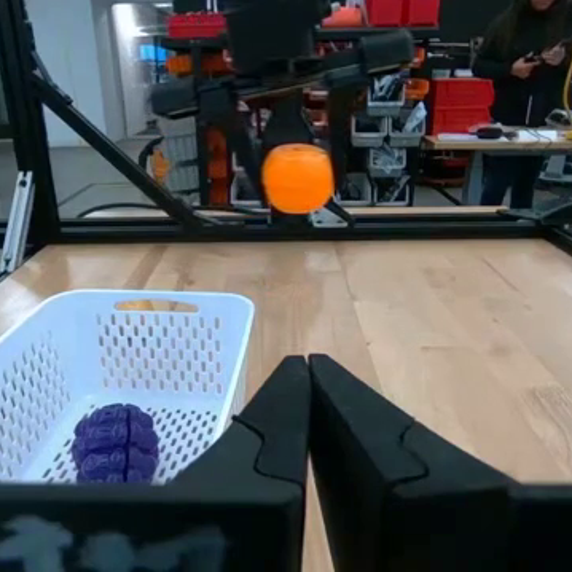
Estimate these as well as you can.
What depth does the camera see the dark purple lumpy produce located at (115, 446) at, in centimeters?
28.1
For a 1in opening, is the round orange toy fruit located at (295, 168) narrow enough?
no
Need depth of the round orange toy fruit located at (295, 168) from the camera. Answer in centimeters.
35.8
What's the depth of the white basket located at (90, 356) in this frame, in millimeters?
381
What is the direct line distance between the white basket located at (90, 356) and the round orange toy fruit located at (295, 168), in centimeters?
20.4
